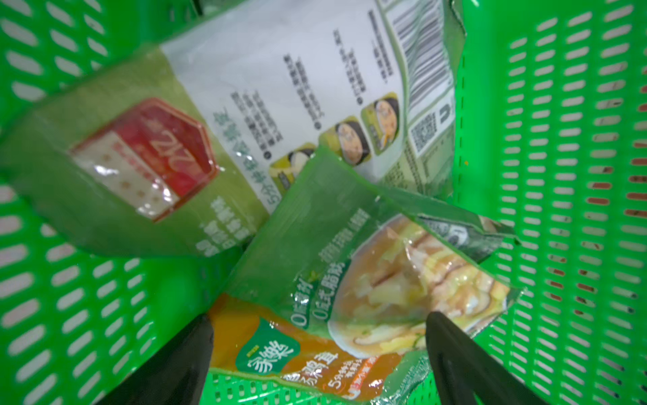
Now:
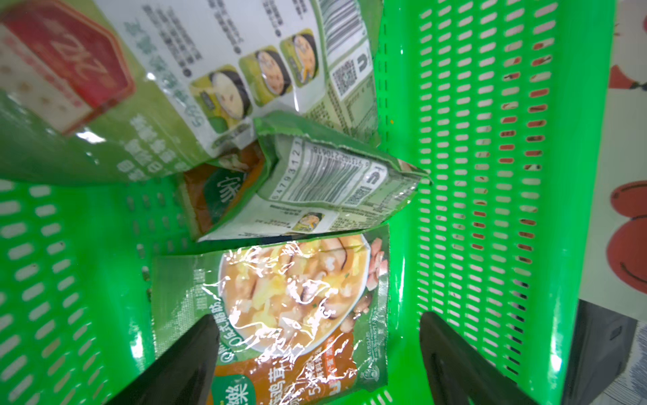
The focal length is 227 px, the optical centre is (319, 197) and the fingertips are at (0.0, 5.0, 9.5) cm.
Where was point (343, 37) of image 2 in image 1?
[427, 90]
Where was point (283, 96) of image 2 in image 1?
[360, 165]
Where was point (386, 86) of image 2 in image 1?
[462, 124]
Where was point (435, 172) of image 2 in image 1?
[522, 225]
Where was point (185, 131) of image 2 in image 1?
[260, 209]
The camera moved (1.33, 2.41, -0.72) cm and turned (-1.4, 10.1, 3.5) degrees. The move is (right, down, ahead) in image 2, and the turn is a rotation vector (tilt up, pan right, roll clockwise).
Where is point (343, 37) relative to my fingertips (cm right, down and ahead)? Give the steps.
In image 1: (427, 90)
Lens distortion: small
Corrected for the turn = (427, 90) rotated by (1.4, -10.1, -3.5) degrees = (376, 85)
Shift in y = 85 - 37 = 48 px
Pixels from centre = 85 - 197 = -112 px
Depth = (focal length · move down - pixels from centre · move ahead) / shift = (227 · 2.41 - (-112) · (-0.72)) / 48 = (547.07 - 80.64) / 48 = 466.43 / 48 = 9.7 cm
Right of the camera ≈ 1.1 cm
Down from the camera ≈ -6.4 cm
Offset = (right, down, depth) - fingertips = (1.1, -6.4, 9.7) - (0.0, 5.0, 9.5) = (1.1, -11.4, 0.2) cm
Between the fingers? no
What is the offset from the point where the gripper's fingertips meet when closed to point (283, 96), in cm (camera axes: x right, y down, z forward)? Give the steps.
In image 1: (360, 165)
Lens distortion: small
Corrected for the turn = (360, 165) rotated by (1.4, -10.1, -3.5) degrees = (317, 159)
Shift in y = 159 - 96 = 63 px
Pixels from centre = 159 - 197 = -38 px
Depth = (focal length · move down - pixels from centre · move ahead) / shift = (227 · 2.41 - (-38) · (-0.72)) / 63 = (547.07 - 27.36) / 63 = 519.71 / 63 = 8.2 cm
Right of the camera ≈ -1.3 cm
Down from the camera ≈ -3.4 cm
Offset = (right, down, depth) - fingertips = (-1.3, -3.4, 8.2) - (0.0, 5.0, 9.5) = (-1.3, -8.4, -1.3) cm
Between the fingers? no
